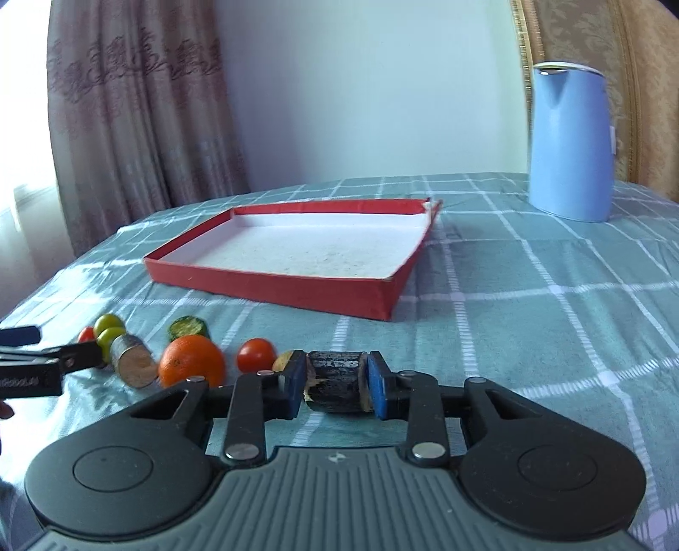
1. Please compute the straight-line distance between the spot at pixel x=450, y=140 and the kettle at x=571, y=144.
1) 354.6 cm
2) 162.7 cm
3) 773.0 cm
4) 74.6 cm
4)
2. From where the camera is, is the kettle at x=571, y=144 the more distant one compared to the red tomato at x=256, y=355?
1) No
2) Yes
2)
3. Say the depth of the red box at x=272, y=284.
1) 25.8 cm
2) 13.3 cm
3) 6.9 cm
1)
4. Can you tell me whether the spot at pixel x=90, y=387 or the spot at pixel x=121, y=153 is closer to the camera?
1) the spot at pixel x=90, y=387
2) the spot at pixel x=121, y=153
1)
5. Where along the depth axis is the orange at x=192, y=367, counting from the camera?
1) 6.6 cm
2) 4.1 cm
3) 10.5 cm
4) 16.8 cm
4)
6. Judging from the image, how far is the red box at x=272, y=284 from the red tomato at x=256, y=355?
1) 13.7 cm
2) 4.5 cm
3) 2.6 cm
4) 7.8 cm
4)
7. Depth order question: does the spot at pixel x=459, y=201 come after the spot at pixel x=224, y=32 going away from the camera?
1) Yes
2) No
2)
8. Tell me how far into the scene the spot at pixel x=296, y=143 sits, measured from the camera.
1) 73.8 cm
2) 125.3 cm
2)
